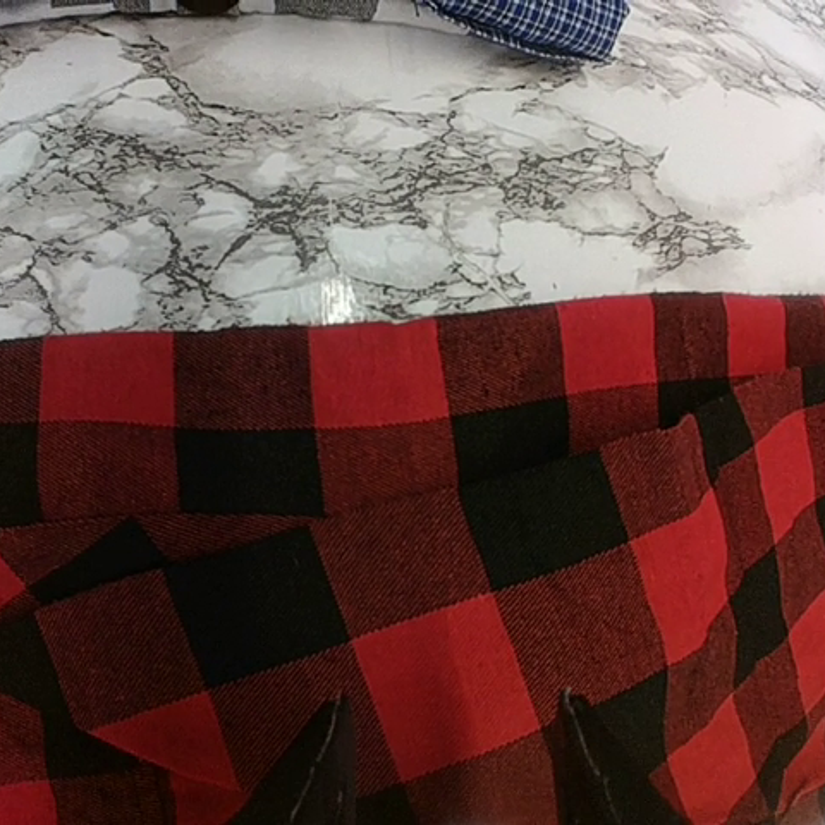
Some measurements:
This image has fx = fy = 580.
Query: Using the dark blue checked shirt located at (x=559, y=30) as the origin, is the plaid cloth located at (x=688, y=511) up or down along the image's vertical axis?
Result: Down
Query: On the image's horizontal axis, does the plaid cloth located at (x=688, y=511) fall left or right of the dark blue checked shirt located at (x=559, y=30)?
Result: Right
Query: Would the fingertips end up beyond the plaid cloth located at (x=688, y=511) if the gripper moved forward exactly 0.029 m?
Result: No
